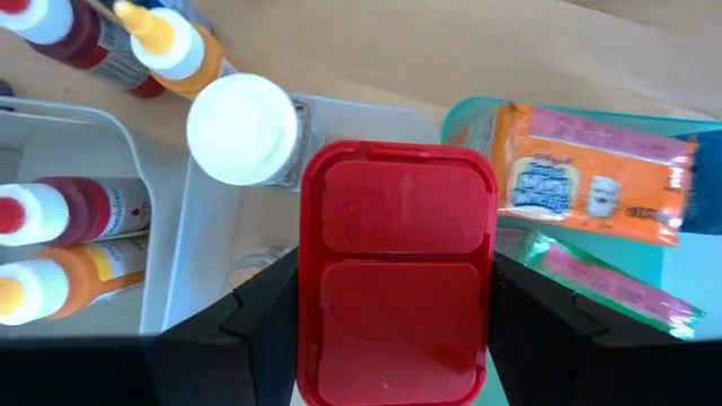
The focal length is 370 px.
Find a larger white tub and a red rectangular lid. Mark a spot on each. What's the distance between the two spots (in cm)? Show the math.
Larger white tub: pixel (169, 236), depth: about 19.9 cm
Red rectangular lid: pixel (394, 265), depth: about 8.4 cm
Difference across the image: about 11.1 cm
Depth difference = 19.9 - 8.4 = 11.5 cm
Distance = sqrt(difference across the image^2 + depth difference^2) = sqrt(11.1^2 + 11.5^2) = 16.0 cm
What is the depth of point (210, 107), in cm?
14.5
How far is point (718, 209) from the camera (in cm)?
12.8
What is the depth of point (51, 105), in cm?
17.7
